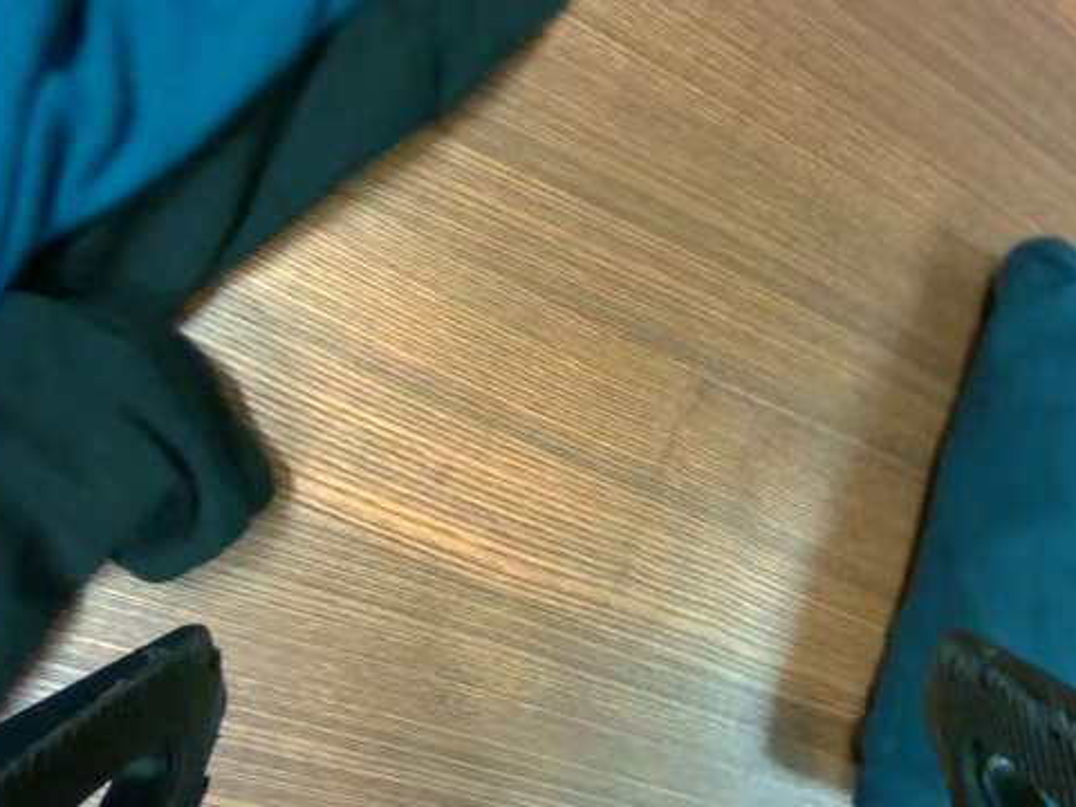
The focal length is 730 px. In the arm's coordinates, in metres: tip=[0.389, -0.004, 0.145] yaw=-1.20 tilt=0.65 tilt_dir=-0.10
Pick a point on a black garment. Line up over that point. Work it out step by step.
Black garment: pixel (88, 462)
Spot straight below the gripper: (421, 552)
Offset right in the picture ~ -0.088 m
Offset up in the picture ~ 0.027 m
Picture right, in the arm's axes = (cos(yaw), sin(yaw)) = (cos(-1.20), sin(-1.20)) = (0.362, -0.932)
Picture up, in the arm's axes = (-sin(yaw), cos(yaw)) = (0.932, 0.362)
Move = offset right * picture right + offset up * picture up = -0.088 * (0.362, -0.932) + 0.027 * (0.932, 0.362) = (-0.007, 0.092) m
New position = tip + move = (0.389, -0.004) + (-0.007, 0.092) = (0.382, 0.088) m
Length of the move = sqrt((-0.007)**2 + 0.092**2) = 0.092 m
Already lined up (within 0.02 m)? 0.092 >= 0.02, so no
